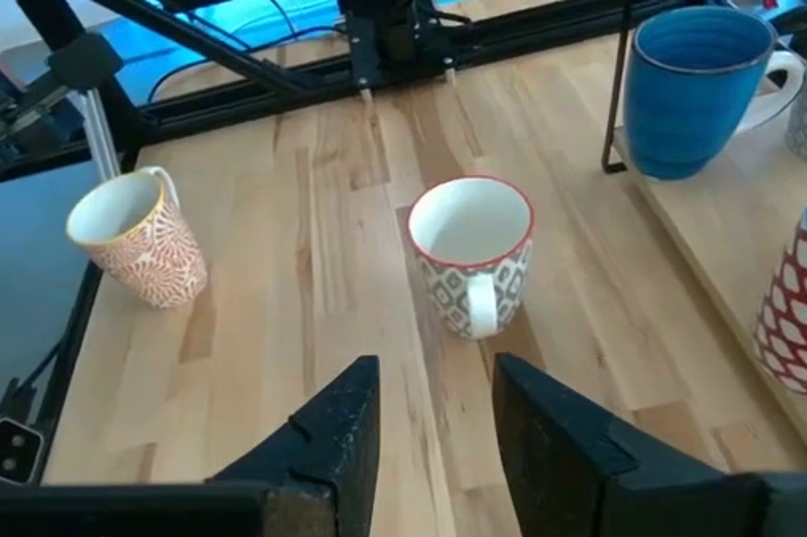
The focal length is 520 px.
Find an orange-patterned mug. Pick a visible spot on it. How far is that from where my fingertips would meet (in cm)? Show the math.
Where the fingertips would meet: at (439, 376), depth ≈ 10.9 cm
Orange-patterned mug: at (147, 231), depth ≈ 41.7 cm
Ahead = object depth − fingertip depth = 41.7 − 10.9 = 30.8 cm
Right of the fingertips ≈ -20.6 cm
Down from the fingertips ≈ -6.4 cm
Distance = √(ahead² + right² + down²) = √(30.8² + (-20.6)² + (-6.4)²) = 37.6 cm
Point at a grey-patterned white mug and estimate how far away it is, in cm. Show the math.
Location: (469, 217)
Edge pixels: (457, 178), (504, 326)
Apparent span = √((504 − 457)² + (326 − 178)²) = 155 px
Actual span ≈ 11.4 cm
Distance = focal length × actual span / apparent span = 520 × 11.4 / 155 = 38.2 cm
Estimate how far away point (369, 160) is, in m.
0.57
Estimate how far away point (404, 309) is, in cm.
44.2
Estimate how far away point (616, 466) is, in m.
0.06
